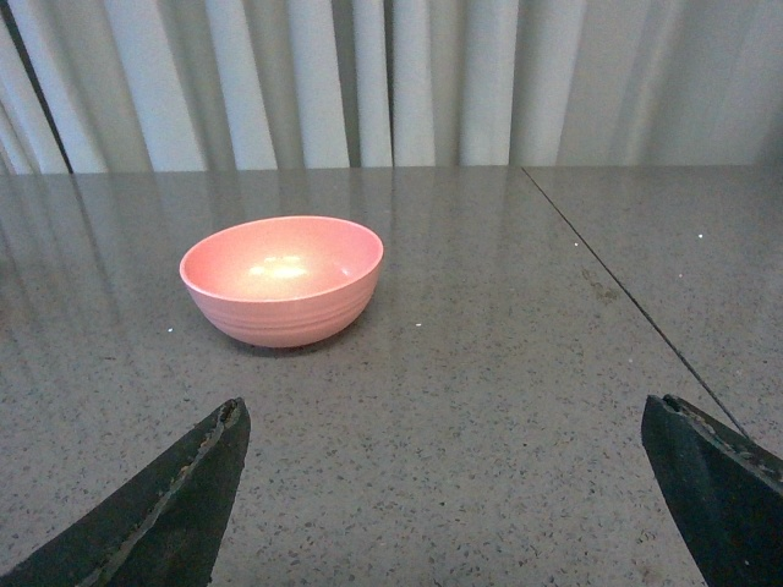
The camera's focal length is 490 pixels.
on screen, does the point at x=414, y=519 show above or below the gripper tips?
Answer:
below
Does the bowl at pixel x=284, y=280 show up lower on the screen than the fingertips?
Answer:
no
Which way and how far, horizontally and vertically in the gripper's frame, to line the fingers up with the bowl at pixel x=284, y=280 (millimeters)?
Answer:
left 96 mm, then down 115 mm
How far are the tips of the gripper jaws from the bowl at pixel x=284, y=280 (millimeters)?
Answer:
311 mm
